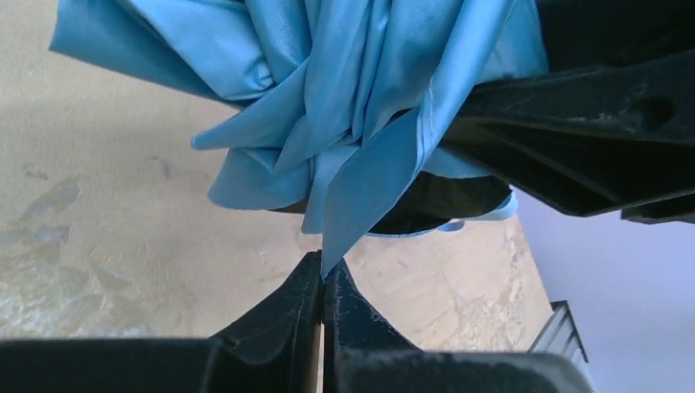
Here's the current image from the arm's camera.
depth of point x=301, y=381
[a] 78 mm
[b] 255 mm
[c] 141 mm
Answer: [a]
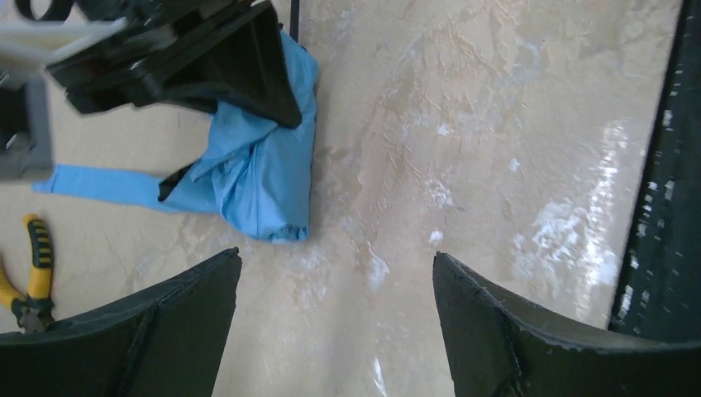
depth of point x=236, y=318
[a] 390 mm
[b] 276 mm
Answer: [b]
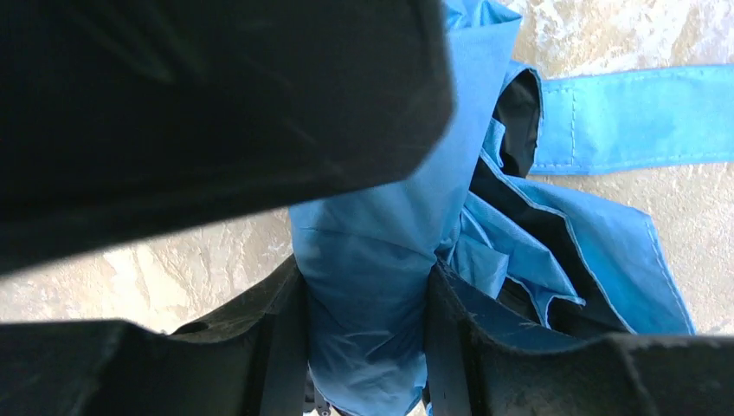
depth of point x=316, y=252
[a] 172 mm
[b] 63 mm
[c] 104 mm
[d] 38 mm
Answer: [c]
